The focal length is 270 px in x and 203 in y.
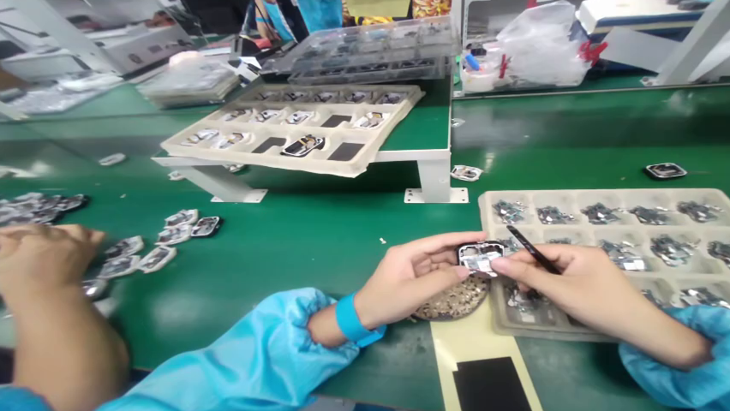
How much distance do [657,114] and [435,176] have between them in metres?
0.736

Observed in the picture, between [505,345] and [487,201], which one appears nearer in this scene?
[505,345]

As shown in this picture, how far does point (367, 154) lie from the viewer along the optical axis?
11.35 inches

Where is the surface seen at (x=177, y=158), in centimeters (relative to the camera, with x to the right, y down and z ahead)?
(-24.6, -8.5, 40.2)

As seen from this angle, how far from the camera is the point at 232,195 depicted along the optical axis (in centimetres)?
51.4

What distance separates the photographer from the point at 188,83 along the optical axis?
88.1 centimetres

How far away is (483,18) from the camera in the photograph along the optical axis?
7.792ft

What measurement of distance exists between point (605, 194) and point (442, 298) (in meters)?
0.285

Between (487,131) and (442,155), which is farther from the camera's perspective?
(487,131)

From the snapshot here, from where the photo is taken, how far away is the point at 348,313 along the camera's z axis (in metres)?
0.247

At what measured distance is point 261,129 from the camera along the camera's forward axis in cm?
38.1

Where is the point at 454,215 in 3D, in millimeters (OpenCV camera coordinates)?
(140, 20, 403)

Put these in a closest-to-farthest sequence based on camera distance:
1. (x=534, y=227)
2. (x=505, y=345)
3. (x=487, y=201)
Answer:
1. (x=505, y=345)
2. (x=534, y=227)
3. (x=487, y=201)

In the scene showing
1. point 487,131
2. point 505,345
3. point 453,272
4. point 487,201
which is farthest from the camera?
point 487,131

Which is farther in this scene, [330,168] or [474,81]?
[474,81]

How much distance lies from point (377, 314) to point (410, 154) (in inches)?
8.52

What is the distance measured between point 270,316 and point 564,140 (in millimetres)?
917

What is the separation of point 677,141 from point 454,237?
0.972 meters

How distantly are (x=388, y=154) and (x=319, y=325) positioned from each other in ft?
0.775

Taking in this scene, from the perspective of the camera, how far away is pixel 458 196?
15.72 inches

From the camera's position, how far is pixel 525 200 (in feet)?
1.121

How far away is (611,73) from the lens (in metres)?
0.504

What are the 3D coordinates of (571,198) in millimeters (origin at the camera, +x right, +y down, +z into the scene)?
(284, -12, 325)
